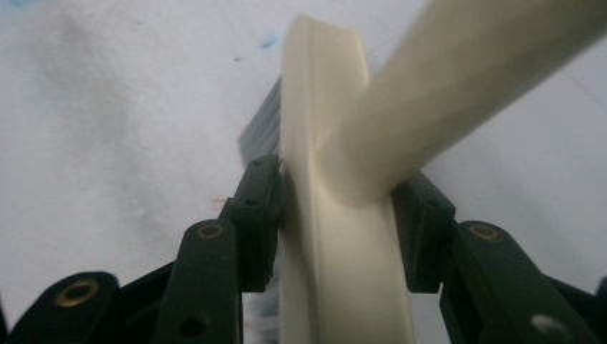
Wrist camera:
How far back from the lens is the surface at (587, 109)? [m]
around 0.162 m
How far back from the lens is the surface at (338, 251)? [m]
around 0.076 m
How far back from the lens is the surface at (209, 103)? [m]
around 0.196 m
